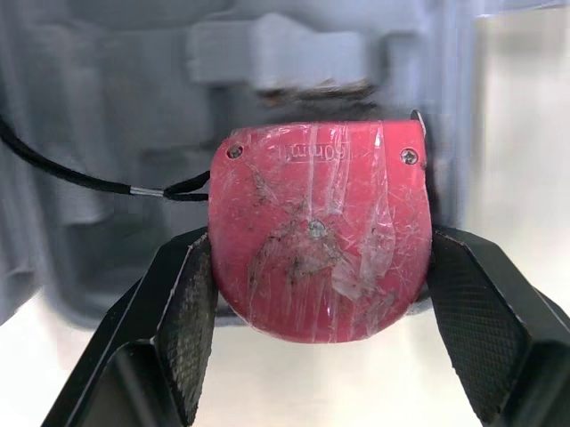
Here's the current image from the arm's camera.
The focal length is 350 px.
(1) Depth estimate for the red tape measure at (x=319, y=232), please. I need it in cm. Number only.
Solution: 8.3
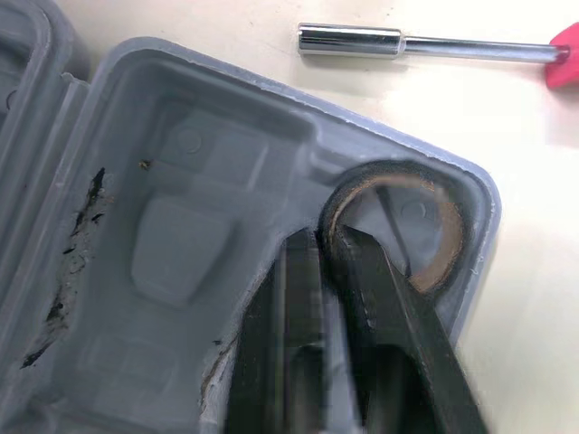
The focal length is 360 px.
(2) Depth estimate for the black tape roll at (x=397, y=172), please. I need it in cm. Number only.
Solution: 9.3
